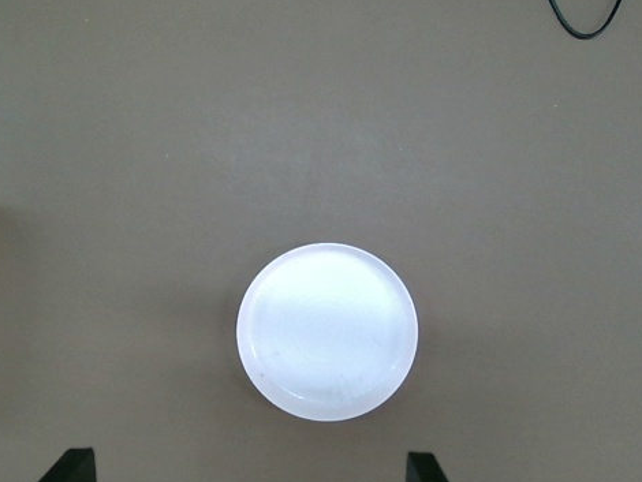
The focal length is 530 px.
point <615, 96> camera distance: 55.2 cm
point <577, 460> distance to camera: 56.0 cm
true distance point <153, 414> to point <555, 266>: 45.2 cm
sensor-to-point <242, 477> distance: 55.8 cm
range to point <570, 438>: 56.0 cm
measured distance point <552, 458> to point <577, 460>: 2.6 cm
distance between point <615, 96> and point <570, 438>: 35.6 cm
